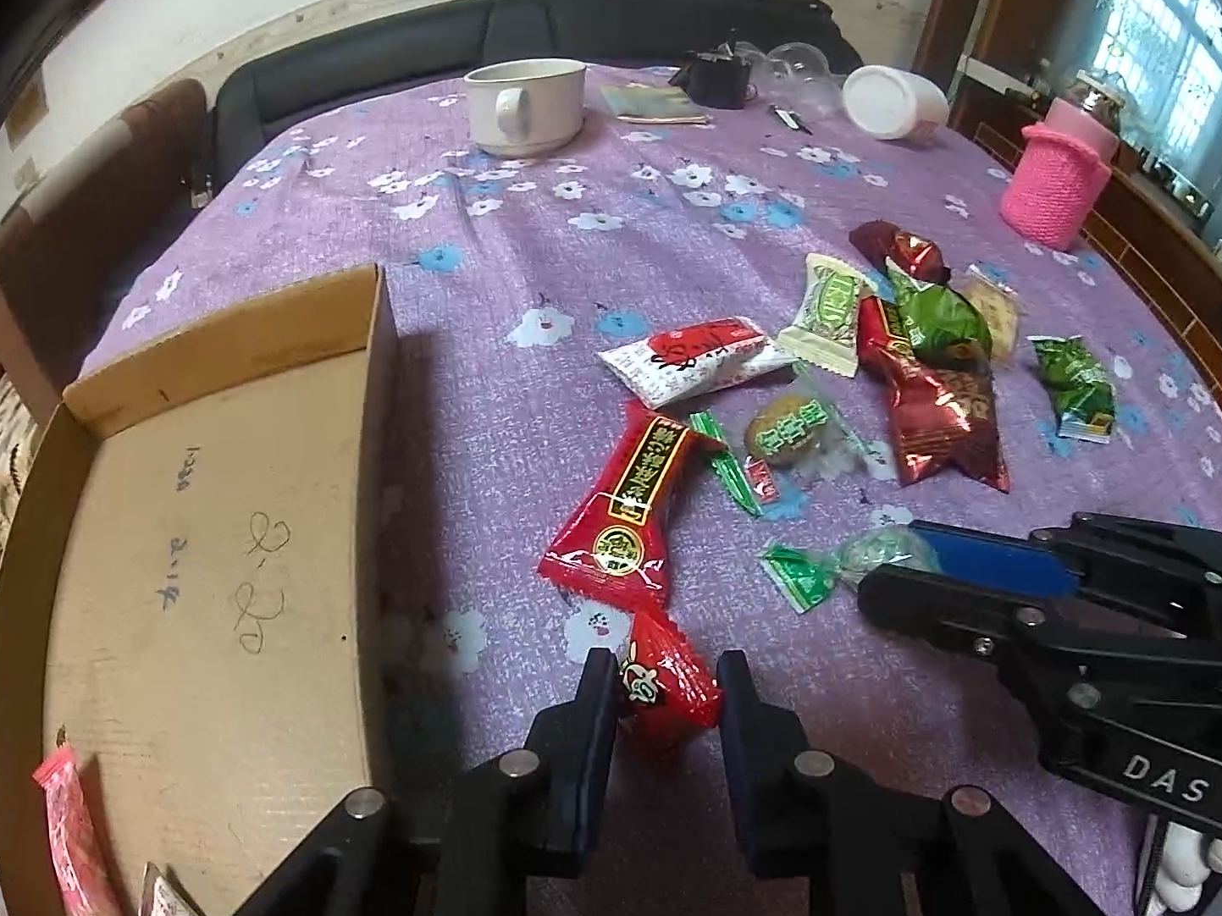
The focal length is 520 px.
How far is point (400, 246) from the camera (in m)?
0.212
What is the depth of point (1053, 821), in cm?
11.4
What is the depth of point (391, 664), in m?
0.124
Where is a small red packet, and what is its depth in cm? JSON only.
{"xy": [609, 554], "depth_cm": 13.6}
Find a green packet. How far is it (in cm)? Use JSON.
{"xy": [1075, 377], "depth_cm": 19.2}
